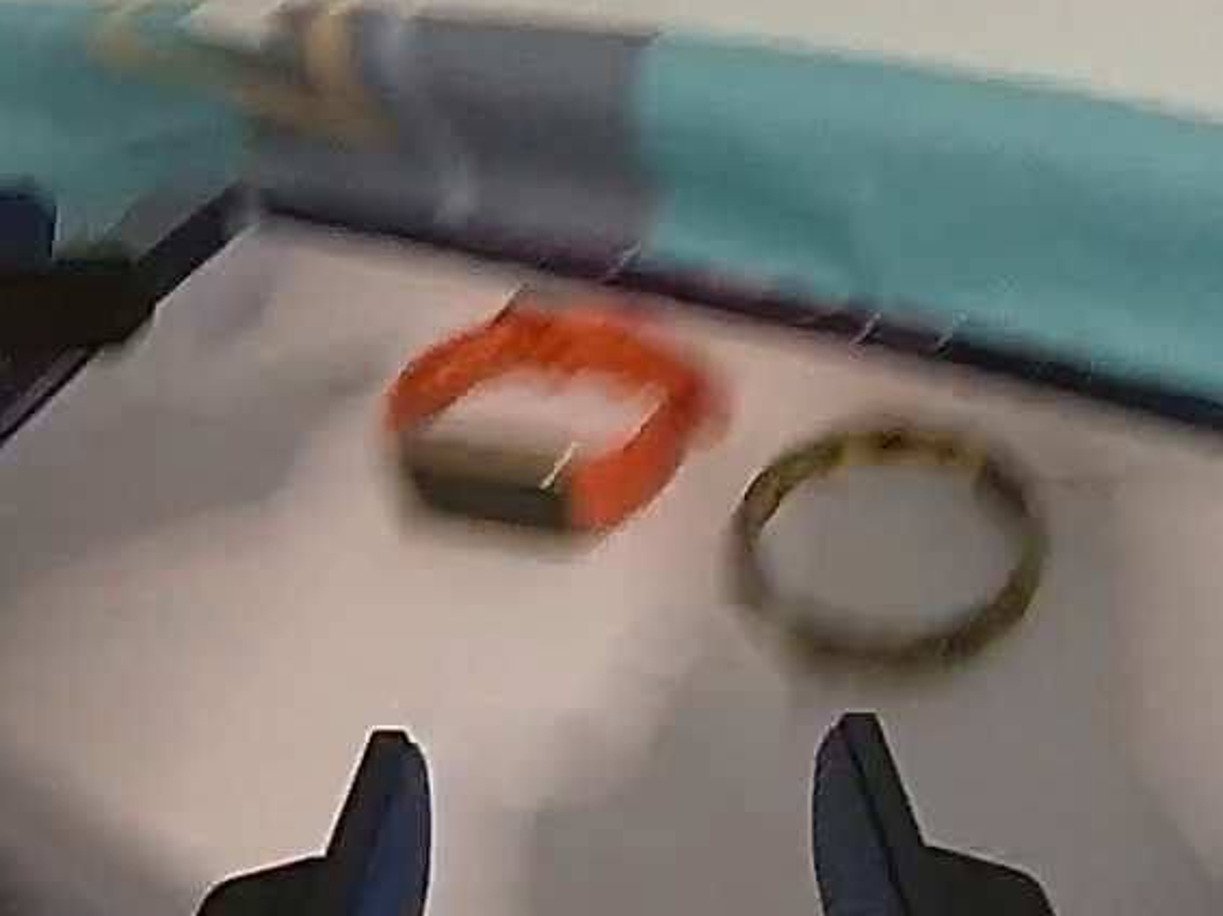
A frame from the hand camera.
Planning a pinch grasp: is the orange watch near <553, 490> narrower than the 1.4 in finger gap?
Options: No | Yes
No

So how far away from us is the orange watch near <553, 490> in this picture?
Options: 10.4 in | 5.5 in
10.4 in

